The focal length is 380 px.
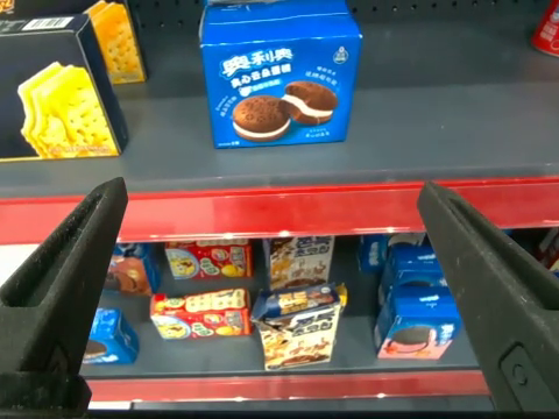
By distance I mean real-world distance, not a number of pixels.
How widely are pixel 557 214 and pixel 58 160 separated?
40.2cm

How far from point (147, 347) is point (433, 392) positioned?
457mm

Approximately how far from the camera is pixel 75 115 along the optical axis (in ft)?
0.903

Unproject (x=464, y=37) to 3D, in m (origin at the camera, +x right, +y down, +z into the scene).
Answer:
(0.208, -0.195, 0.454)

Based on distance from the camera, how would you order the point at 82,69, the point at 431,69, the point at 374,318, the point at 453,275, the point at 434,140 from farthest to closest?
the point at 374,318 → the point at 431,69 → the point at 434,140 → the point at 82,69 → the point at 453,275

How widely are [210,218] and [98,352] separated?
403 mm

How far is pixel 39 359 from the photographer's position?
68mm

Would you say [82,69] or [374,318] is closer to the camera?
[82,69]

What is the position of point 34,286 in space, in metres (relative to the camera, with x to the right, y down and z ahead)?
(-0.055, 0.017, 0.080)

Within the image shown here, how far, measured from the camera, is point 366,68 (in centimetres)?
40.5

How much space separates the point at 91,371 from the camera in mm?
573

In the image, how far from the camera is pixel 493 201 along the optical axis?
306 millimetres

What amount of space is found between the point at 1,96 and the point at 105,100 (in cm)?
7.2

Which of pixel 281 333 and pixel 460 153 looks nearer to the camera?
pixel 460 153

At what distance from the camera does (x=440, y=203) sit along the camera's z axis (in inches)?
4.59

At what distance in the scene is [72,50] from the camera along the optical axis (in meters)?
0.243

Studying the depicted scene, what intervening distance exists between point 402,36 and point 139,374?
1.966 feet

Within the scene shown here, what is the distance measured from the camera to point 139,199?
282 millimetres

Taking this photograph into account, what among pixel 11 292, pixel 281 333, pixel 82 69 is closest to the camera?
pixel 11 292

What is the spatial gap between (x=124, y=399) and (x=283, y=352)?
0.280m

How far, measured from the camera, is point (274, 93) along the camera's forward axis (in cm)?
28.4

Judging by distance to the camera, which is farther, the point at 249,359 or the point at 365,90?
the point at 249,359

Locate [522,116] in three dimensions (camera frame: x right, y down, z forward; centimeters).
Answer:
(20.8, -8.0, 34.9)
